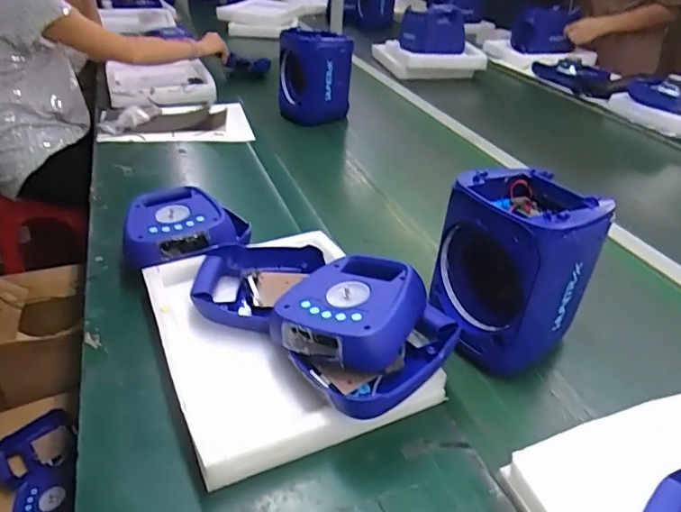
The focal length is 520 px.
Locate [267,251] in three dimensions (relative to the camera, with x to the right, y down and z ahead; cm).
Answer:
(-10.9, -0.7, 78.1)

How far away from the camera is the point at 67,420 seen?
49.06 inches

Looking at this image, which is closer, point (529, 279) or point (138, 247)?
point (529, 279)

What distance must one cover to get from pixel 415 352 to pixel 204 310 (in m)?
0.27

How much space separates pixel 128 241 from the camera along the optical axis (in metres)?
0.76

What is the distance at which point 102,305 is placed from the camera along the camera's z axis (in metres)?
0.73

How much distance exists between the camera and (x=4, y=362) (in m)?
1.32

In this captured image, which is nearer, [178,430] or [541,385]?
[178,430]

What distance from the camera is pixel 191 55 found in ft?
5.07

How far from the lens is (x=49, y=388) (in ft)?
4.44

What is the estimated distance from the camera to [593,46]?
231.6cm

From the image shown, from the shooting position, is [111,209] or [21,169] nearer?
[111,209]

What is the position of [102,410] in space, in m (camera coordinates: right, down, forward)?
(-0.269, 0.174, 0.589)

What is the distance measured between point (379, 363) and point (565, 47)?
2224 mm

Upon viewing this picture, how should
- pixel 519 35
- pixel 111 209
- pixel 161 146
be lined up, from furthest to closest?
pixel 519 35 → pixel 161 146 → pixel 111 209

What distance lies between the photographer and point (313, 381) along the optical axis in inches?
22.58

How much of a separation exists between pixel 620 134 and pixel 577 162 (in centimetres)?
14.5

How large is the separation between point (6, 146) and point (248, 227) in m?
1.01

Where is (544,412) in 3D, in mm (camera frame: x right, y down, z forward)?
(249, 190, 636)

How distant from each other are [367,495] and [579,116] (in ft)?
5.21

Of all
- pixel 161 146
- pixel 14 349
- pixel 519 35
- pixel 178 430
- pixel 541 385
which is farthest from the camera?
pixel 519 35

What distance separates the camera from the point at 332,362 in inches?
22.52

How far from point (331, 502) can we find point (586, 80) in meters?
1.85
